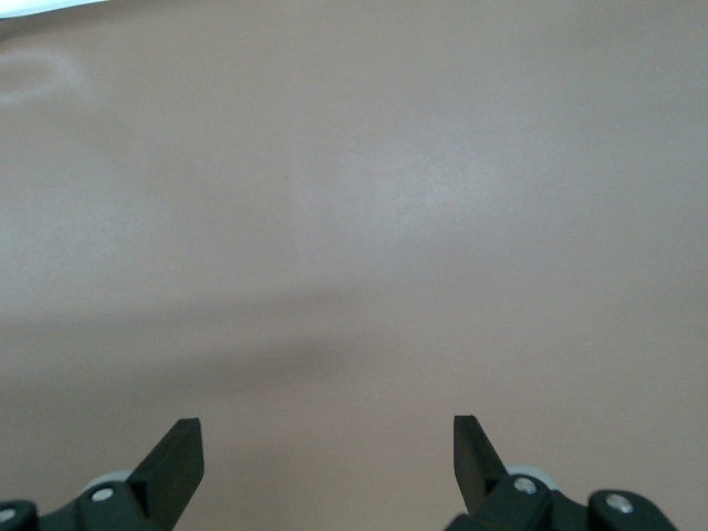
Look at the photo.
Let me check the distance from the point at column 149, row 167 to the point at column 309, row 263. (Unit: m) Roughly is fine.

About 0.27 meters.

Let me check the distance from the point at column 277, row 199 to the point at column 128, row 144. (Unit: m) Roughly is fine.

About 0.23 meters.

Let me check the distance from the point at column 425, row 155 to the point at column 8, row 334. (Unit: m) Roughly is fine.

About 0.69 meters.

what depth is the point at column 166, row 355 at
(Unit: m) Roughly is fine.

About 0.65 meters.

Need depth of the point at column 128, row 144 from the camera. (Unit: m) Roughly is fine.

About 0.62 meters.

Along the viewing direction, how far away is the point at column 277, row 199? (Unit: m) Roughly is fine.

About 0.63 meters.

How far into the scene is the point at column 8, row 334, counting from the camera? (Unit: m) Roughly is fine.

About 0.65 meters.

